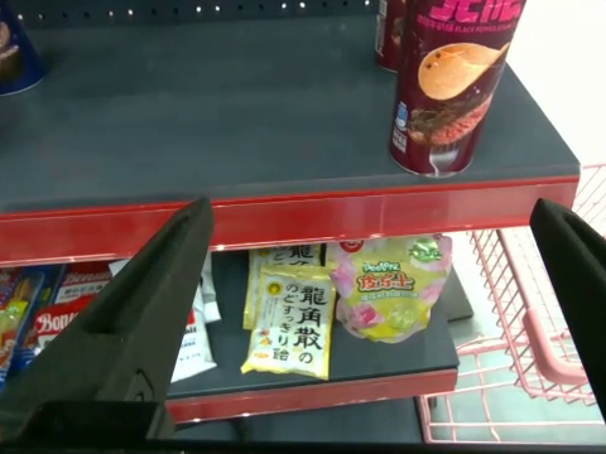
Point 501,405: how much farther than point 219,87? Answer: Approximately 25.7 in.
Check: point 597,107 nearer than 120 in to camera? Answer: Yes
Need to know if point 537,78 is further from the camera than point 253,304. Answer: Yes
Is point 476,163 nearer to the camera than point 383,387, or the other way round? Answer: The closer one is point 476,163.
